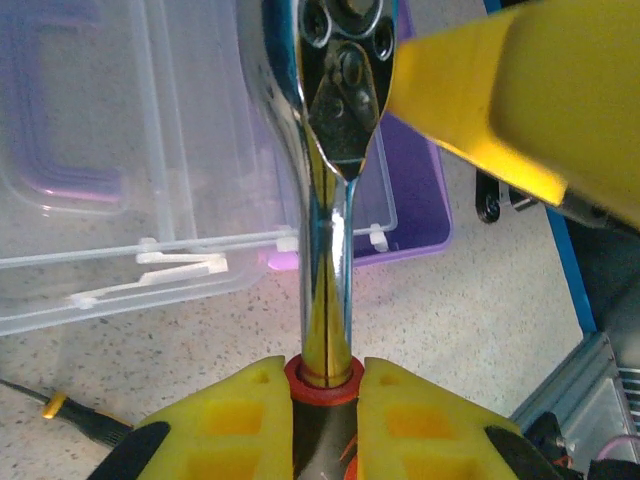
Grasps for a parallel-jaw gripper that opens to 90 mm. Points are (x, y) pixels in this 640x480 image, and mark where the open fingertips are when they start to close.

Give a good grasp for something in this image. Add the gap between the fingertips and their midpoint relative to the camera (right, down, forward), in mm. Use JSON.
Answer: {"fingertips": [[57, 448], [101, 387]], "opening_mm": 35, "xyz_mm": [-136, 101, 219]}

